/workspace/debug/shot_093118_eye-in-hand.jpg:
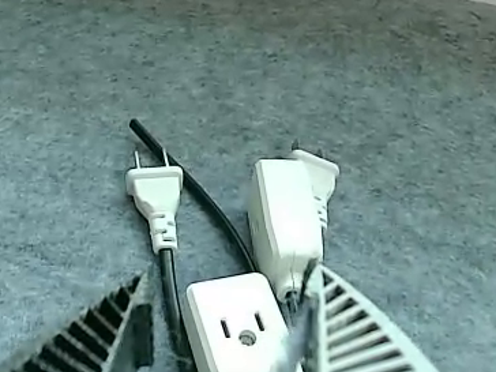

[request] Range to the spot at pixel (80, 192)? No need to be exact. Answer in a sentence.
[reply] Relative to the camera, the spot at pixel (80, 192) sits at a depth of 25 cm.
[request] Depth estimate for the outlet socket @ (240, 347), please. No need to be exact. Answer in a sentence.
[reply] The distance between the camera and the outlet socket @ (240, 347) comes out to 18 cm.
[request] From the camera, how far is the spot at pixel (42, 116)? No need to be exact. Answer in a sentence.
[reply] The picture puts the spot at pixel (42, 116) at a depth of 27 cm.
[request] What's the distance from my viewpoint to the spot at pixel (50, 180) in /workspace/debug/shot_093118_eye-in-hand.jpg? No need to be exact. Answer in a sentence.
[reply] The z-distance from the camera to the spot at pixel (50, 180) in /workspace/debug/shot_093118_eye-in-hand.jpg is 25 cm.
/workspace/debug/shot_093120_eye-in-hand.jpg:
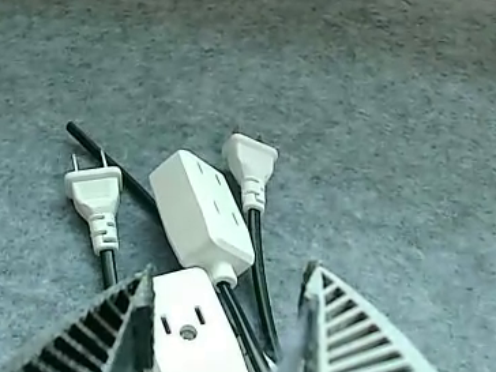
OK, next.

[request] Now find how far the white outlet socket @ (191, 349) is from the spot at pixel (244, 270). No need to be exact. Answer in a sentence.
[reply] Between the spot at pixel (244, 270) and the white outlet socket @ (191, 349), the distance is 4 cm.
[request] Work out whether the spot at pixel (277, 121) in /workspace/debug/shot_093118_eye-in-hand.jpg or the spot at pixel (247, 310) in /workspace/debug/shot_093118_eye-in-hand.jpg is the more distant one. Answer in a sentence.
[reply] Of the spot at pixel (277, 121) in /workspace/debug/shot_093118_eye-in-hand.jpg and the spot at pixel (247, 310) in /workspace/debug/shot_093118_eye-in-hand.jpg, the camera is farther from the spot at pixel (277, 121) in /workspace/debug/shot_093118_eye-in-hand.jpg.
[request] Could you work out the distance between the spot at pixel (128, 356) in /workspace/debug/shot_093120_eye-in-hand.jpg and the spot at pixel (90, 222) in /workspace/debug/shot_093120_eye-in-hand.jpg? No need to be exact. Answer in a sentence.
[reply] The distance from the spot at pixel (128, 356) in /workspace/debug/shot_093120_eye-in-hand.jpg to the spot at pixel (90, 222) in /workspace/debug/shot_093120_eye-in-hand.jpg is 12 cm.
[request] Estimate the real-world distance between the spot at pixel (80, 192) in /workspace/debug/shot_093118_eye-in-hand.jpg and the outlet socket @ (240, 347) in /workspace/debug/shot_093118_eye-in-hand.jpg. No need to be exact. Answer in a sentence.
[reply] The distance separating the spot at pixel (80, 192) in /workspace/debug/shot_093118_eye-in-hand.jpg and the outlet socket @ (240, 347) in /workspace/debug/shot_093118_eye-in-hand.jpg is roughly 10 cm.
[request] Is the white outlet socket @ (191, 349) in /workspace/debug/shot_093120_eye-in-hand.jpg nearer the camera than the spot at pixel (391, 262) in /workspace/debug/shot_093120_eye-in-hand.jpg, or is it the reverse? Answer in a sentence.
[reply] Of the spot at pixel (391, 262) in /workspace/debug/shot_093120_eye-in-hand.jpg and the white outlet socket @ (191, 349) in /workspace/debug/shot_093120_eye-in-hand.jpg, the one nearer the lens is the white outlet socket @ (191, 349) in /workspace/debug/shot_093120_eye-in-hand.jpg.
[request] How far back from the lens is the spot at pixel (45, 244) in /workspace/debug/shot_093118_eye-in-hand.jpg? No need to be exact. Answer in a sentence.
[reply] The picture puts the spot at pixel (45, 244) in /workspace/debug/shot_093118_eye-in-hand.jpg at a depth of 22 cm.
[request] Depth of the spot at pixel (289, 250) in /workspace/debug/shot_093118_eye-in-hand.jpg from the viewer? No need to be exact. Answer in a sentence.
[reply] The depth at the spot at pixel (289, 250) in /workspace/debug/shot_093118_eye-in-hand.jpg is 21 cm.
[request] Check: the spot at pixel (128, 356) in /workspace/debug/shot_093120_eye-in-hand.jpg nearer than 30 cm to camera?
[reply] yes
